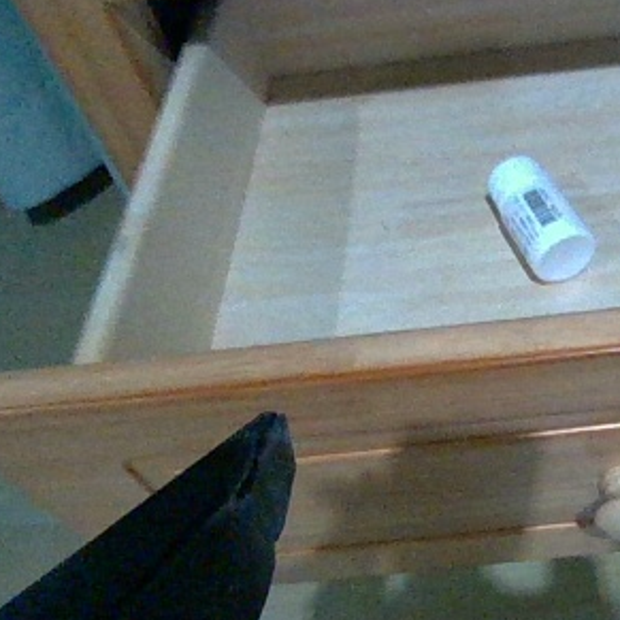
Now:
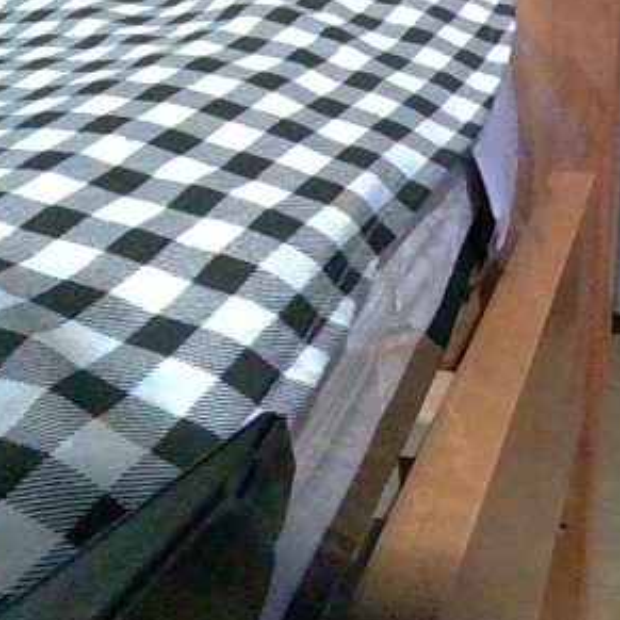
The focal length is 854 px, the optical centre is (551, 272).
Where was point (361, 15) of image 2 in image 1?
out of view
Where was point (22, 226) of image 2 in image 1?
out of view
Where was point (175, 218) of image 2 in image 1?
out of view
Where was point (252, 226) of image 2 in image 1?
out of view
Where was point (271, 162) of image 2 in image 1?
out of view
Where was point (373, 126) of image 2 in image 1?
out of view
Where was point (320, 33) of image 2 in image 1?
out of view
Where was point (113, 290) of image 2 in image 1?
out of view
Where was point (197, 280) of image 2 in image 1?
out of view
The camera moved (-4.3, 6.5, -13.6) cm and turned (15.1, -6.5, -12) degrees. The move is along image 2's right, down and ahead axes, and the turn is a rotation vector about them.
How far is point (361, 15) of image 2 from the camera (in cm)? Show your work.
Match in image 1: out of view, so can't triangulate
Depth ≈ 32.4 cm
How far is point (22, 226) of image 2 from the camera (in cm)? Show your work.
Match in image 1: out of view, so can't triangulate
Depth ≈ 18.9 cm
